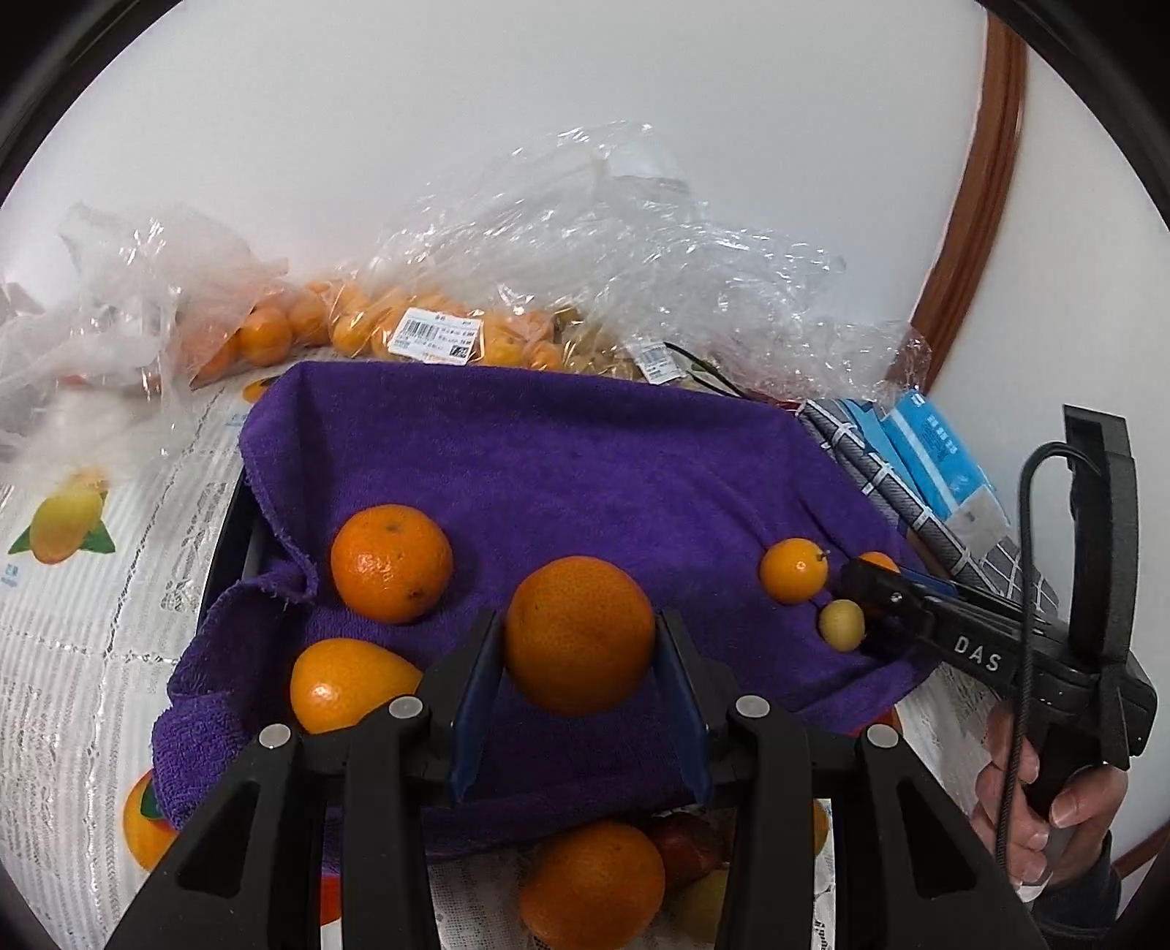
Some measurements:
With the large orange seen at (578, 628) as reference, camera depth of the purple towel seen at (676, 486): farther.
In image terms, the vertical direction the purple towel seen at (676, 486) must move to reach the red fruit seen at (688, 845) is down.
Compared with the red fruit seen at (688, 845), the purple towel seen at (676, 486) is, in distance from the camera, farther.
